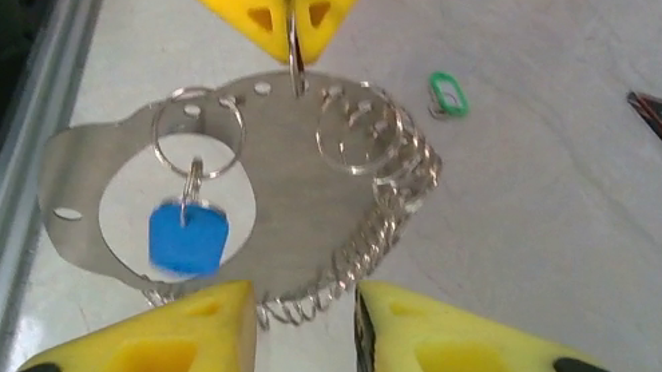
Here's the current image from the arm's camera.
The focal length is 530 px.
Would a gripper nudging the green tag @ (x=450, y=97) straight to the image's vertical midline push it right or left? left
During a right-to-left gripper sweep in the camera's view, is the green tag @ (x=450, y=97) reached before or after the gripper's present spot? before
